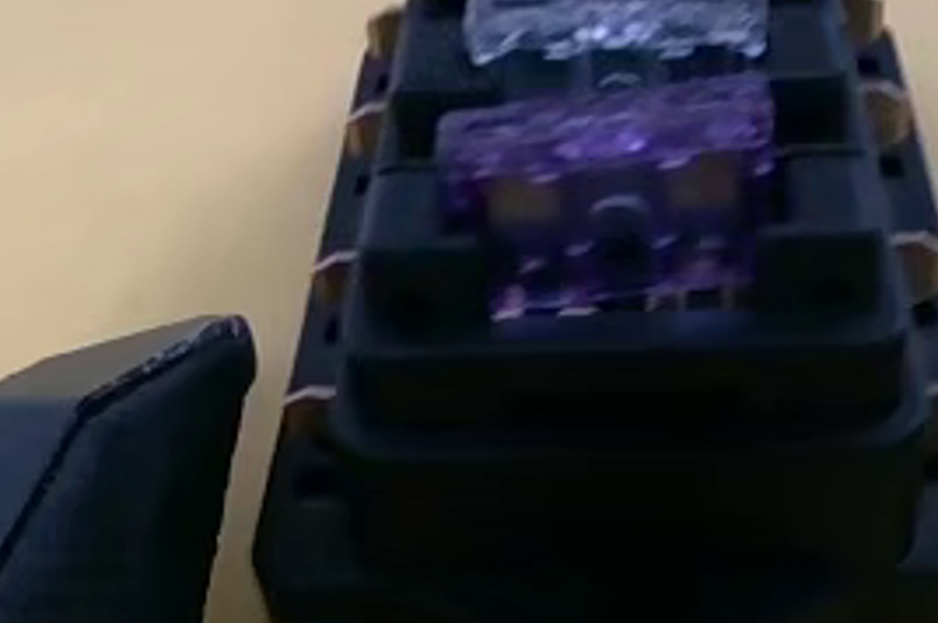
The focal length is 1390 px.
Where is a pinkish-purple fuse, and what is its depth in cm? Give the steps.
Location: (614, 194)
Edge pixels: (457, 218), (769, 179)
Apparent size = √((769 - 457)² + (218 - 179)²) = 314 px
True size ≈ 2.0 cm
Depth = focal length × true size / apparent size = 1390 × 2.0 / 314 = 8.9 cm
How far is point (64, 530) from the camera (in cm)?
7.1
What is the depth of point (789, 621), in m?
0.084
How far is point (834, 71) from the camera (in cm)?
9.7
